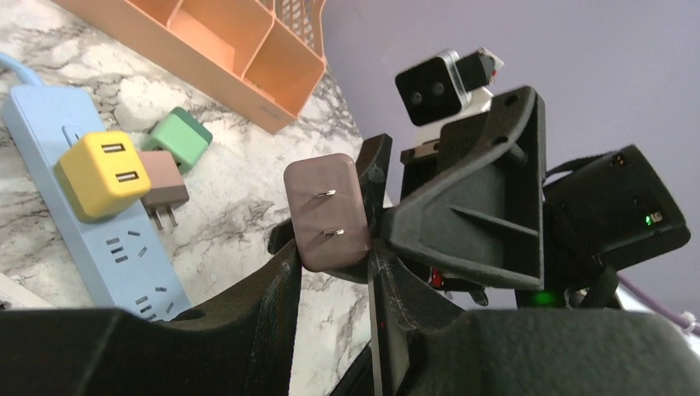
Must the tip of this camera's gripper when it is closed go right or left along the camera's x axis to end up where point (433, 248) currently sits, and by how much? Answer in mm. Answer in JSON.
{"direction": "right", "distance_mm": 36}

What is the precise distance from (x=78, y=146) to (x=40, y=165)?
4.5cm

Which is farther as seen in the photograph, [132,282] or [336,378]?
[336,378]

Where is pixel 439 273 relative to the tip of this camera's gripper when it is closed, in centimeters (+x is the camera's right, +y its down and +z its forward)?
(5.3, 1.9, 4.1)

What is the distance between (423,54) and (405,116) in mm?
110

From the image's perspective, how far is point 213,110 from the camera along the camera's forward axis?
1.240 feet

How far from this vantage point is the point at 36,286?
0.210m

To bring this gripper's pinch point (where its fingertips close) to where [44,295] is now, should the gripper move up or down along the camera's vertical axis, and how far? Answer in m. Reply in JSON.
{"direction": "down", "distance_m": 0.037}

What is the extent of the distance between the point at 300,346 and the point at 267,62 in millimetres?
322

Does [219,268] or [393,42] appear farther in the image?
[393,42]

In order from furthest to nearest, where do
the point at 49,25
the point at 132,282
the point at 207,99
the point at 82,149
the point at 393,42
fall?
the point at 393,42, the point at 207,99, the point at 49,25, the point at 132,282, the point at 82,149

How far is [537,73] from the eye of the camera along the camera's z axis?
1.817ft

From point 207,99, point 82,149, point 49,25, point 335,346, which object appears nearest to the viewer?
point 82,149

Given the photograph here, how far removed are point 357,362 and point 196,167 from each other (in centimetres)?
28.1

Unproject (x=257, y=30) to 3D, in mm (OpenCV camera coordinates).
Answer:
(-101, -182, 375)

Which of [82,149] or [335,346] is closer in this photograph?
[82,149]

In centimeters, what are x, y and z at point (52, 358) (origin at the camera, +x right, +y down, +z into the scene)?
(-2.7, 1.4, 3.1)

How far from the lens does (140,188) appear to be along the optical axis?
0.680 feet

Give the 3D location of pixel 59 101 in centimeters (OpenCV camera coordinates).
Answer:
(-19.1, -6.6, 23.0)

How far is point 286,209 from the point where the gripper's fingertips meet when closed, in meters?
0.280

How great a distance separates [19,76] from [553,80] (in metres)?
0.623

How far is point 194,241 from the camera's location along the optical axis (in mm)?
306

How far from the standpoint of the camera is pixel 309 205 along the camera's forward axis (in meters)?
0.128

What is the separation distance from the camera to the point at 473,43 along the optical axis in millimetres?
584

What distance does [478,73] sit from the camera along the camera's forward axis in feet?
0.761

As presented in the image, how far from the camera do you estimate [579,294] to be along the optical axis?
0.253m

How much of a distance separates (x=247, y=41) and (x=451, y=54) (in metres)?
0.248
